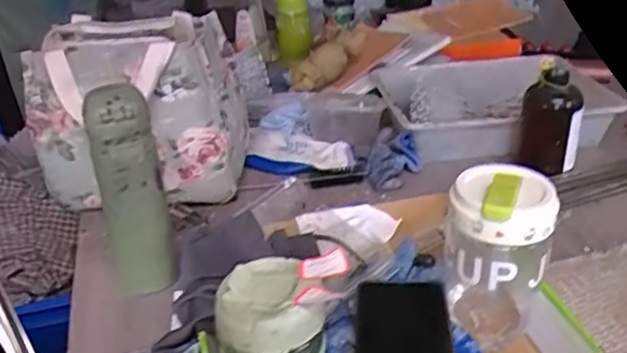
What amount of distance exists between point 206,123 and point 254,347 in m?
0.365

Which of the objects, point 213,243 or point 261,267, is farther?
point 213,243

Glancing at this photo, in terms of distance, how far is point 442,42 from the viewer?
1025 mm

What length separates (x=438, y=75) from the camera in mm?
1004

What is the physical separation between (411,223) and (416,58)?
0.417m

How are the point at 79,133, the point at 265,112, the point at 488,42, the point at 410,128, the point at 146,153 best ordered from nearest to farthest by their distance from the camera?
the point at 146,153
the point at 79,133
the point at 410,128
the point at 265,112
the point at 488,42

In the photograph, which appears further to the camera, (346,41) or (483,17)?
(483,17)

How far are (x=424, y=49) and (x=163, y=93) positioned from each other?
470 millimetres

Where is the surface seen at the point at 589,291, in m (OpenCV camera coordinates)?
(0.268, 0.111, 0.612)

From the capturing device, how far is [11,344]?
69.3 centimetres

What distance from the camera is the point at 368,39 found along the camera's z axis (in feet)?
3.429

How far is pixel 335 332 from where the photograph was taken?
0.524 m

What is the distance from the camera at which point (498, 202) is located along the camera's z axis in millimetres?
470

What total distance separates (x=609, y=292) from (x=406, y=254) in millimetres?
202

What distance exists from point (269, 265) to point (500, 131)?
0.504 metres

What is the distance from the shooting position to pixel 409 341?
0.492 m

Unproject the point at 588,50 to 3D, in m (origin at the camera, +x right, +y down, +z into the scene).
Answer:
(0.542, -0.248, 1.244)

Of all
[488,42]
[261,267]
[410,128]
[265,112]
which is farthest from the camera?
[488,42]

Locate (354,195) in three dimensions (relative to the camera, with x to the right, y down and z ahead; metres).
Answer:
(0.053, 0.024, 0.815)

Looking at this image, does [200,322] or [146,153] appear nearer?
[200,322]

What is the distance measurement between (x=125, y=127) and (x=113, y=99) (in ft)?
0.088

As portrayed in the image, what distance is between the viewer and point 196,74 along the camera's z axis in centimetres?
71.6

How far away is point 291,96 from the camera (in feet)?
3.240
